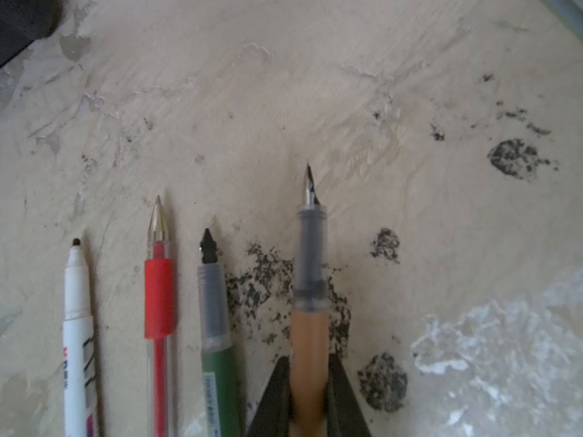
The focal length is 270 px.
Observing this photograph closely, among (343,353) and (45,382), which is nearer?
(343,353)

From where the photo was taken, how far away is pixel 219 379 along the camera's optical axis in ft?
0.326

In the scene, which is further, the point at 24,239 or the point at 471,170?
the point at 24,239

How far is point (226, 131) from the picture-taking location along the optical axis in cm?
12.4

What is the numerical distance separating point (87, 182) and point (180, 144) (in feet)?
0.164

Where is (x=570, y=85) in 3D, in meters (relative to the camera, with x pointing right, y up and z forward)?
(0.110, 0.049, 0.100)

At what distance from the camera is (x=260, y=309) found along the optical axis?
0.362 feet

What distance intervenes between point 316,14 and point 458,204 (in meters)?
0.102

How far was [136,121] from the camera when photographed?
13.4 centimetres

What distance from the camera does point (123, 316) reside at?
0.395 feet

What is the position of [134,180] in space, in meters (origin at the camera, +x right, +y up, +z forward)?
(-0.073, 0.017, 0.129)

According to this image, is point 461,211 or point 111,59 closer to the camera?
point 461,211

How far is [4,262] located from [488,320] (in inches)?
8.52

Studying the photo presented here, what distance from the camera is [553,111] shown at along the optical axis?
0.329ft

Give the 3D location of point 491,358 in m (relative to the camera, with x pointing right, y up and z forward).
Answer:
(0.073, -0.047, 0.093)

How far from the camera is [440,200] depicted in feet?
0.339

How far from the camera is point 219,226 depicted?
118 millimetres

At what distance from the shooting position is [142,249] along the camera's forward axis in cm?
12.3

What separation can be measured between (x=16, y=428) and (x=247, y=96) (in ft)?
0.564

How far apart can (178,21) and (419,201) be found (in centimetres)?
14.2

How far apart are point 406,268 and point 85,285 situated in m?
0.136
